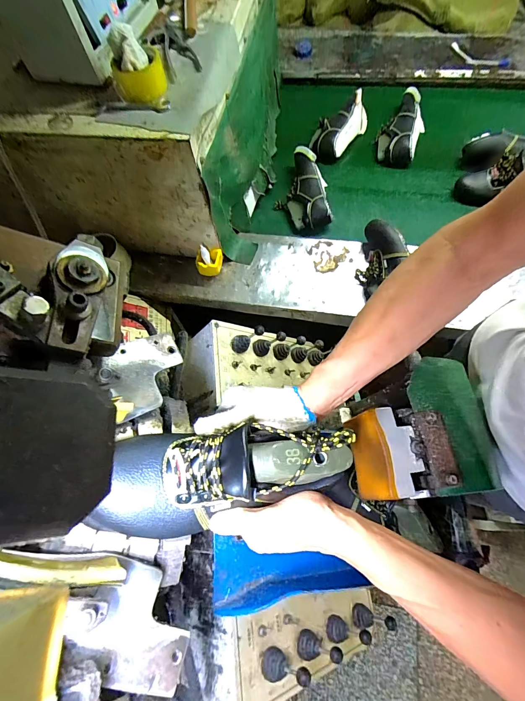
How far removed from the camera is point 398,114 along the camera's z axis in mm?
1036

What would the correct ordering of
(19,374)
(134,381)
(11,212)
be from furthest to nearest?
(11,212)
(134,381)
(19,374)

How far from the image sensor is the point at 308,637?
56.2 cm

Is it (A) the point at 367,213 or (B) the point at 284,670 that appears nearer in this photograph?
(B) the point at 284,670

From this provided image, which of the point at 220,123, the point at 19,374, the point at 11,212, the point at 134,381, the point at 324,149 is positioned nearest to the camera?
the point at 19,374

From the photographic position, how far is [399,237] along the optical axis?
0.774 meters

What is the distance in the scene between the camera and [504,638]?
0.877ft

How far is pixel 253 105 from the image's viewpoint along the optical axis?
0.921 meters

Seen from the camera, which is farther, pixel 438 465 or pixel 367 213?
pixel 367 213

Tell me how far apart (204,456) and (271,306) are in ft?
1.927

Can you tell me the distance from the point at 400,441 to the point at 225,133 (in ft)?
2.460

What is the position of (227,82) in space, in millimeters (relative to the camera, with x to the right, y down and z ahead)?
(-81, -620, 752)

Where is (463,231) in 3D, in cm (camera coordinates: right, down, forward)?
(20.2, -11.9, 32.6)

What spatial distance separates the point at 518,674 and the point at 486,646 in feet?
0.077

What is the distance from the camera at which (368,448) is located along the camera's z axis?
40.0cm

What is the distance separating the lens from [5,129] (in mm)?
641

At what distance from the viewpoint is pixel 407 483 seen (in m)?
0.366

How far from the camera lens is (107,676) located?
262mm

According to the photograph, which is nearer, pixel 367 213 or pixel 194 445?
pixel 194 445

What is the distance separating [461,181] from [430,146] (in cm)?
26.4

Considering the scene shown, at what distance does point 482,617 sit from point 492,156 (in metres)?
1.181

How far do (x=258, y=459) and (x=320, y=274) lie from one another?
2.197 feet

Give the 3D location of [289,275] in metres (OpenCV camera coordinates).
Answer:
(0.072, -0.203, 0.874)
